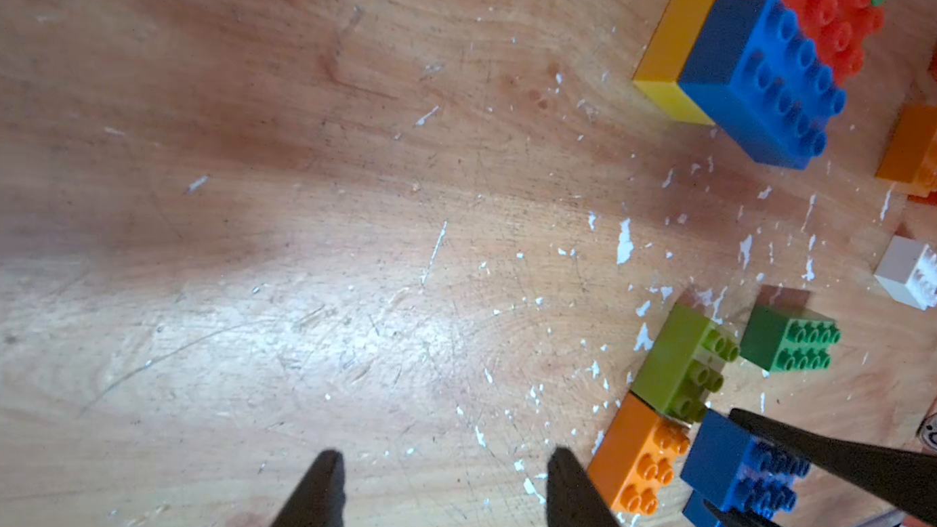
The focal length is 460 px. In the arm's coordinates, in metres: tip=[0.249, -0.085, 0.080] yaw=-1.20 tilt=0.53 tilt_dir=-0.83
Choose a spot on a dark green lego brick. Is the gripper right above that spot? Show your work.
Dark green lego brick: pixel (787, 339)
Going straight down, the gripper lands at: (350, 328)
Error right in the picture ≈ 0.240 m
Error up in the picture ≈ -0.060 m
Picture right, in the arm's axes = (cos(yaw), sin(yaw)) = (cos(-1.20), sin(-1.20)) = (0.362, -0.932)
Picture up, in the arm's axes = (-sin(yaw), cos(yaw)) = (0.932, 0.362)
Move = error right * picture right + error up * picture up = 0.240 * (0.362, -0.932) + (-0.060) * (0.932, 0.362) = (0.031, -0.245) m
Goal = tip + move = (0.249, -0.085) + (0.031, -0.245) = (0.280, -0.330) m
Length of the move = sqrt(0.031^2 + (-0.245)^2) = 0.247 m
Lined up (within 0.02 m)? 0.247 >= 0.02, so no
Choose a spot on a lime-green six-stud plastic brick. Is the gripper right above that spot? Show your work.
Lime-green six-stud plastic brick: pixel (679, 376)
Going straight down, the gripper lands at: (350, 328)
Error right in the picture ≈ 0.149 m
Error up in the picture ≈ -0.054 m
Picture right, in the arm's axes = (cos(yaw), sin(yaw)) = (cos(-1.20), sin(-1.20)) = (0.362, -0.932)
Picture up, in the arm's axes = (-sin(yaw), cos(yaw)) = (0.932, 0.362)
Move = error right * picture right + error up * picture up = 0.149 * (0.362, -0.932) + (-0.054) * (0.932, 0.362) = (0.004, -0.158) m
Goal = tip + move = (0.249, -0.085) + (0.004, -0.158) = (0.253, -0.243) m
Length of the move = sqrt(0.004^2 + (-0.158)^2) = 0.158 m
Lined up (within 0.02 m)? 0.158 >= 0.02, so no
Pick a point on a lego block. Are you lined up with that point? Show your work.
Lego block: pixel (756, 77)
Going straight down, the gripper lands at: (350, 328)
Error right in the picture ≈ 0.120 m
Error up in the picture ≈ 0.074 m
Picture right, in the arm's axes = (cos(yaw), sin(yaw)) = (cos(-1.20), sin(-1.20)) = (0.362, -0.932)
Picture up, in the arm's axes = (-sin(yaw), cos(yaw)) = (0.932, 0.362)
Move = error right * picture right + error up * picture up = 0.120 * (0.362, -0.932) + 0.074 * (0.932, 0.362) = (0.112, -0.085) m
Goal = tip + move = (0.249, -0.085) + (0.112, -0.085) = (0.361, -0.170) m
Length of the move = sqrt(0.112^2 + (-0.085)^2) = 0.141 m
Lined up (within 0.02 m)? 0.141 >= 0.02, so no
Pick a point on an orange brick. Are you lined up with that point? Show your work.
Orange brick: pixel (927, 131)
Going straight down, the gripper lands at: (350, 328)
Error right in the picture ≈ 0.361 m
Error up in the picture ≈ 0.042 m
Picture right, in the arm's axes = (cos(yaw), sin(yaw)) = (cos(-1.20), sin(-1.20)) = (0.362, -0.932)
Picture up, in the arm's axes = (-sin(yaw), cos(yaw)) = (0.932, 0.362)
Move = error right * picture right + error up * picture up = 0.361 * (0.362, -0.932) + 0.042 * (0.932, 0.362) = (0.170, -0.321) m
Goal = tip + move = (0.249, -0.085) + (0.170, -0.321) = (0.419, -0.406) m
Length of the move = sqrt(0.170^2 + (-0.321)^2) = 0.363 m
Lined up (within 0.02 m)? 0.363 >= 0.02, so no
